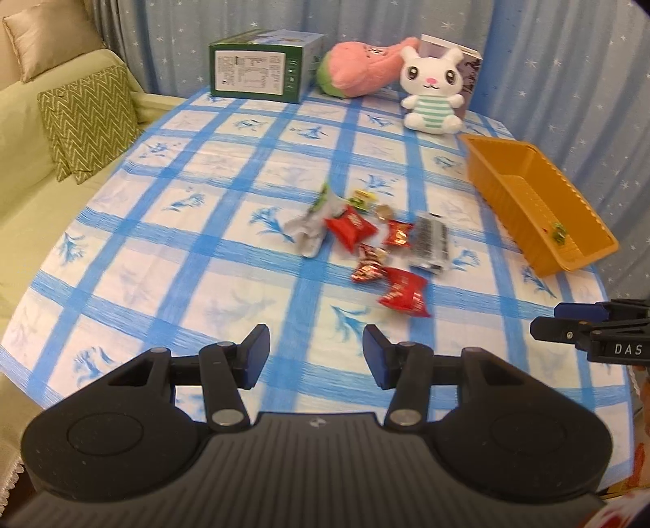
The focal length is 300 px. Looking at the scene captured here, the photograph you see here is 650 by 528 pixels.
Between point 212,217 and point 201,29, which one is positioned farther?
point 201,29

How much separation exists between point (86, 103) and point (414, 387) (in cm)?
128.1

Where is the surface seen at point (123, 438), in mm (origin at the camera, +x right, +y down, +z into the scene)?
(-41, 38, 45)

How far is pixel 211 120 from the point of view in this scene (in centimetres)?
50.0

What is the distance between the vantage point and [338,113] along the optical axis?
55.8cm

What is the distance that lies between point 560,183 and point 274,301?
52.6 centimetres

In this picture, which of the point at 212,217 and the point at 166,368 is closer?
the point at 166,368

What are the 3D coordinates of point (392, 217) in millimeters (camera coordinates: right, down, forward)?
(94, -50, 369)

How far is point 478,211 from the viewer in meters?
0.407

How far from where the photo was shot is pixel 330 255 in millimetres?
327

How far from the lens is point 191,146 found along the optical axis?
0.440 meters

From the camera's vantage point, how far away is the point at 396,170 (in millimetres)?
444

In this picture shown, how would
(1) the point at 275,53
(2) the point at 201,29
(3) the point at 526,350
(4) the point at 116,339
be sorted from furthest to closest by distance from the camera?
(2) the point at 201,29 > (1) the point at 275,53 > (3) the point at 526,350 > (4) the point at 116,339

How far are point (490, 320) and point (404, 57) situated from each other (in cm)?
52.3

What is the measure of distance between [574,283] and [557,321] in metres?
0.259

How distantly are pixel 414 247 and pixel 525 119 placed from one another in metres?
0.711

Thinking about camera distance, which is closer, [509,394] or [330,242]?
[509,394]

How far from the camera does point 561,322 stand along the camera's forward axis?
169 mm

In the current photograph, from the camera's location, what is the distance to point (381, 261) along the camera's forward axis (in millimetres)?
314

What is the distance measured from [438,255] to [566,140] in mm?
752

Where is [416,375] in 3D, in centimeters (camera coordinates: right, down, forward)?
(2.8, 3.4, 7.8)

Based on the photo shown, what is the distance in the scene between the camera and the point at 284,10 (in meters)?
0.696

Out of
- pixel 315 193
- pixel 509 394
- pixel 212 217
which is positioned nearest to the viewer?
pixel 509 394
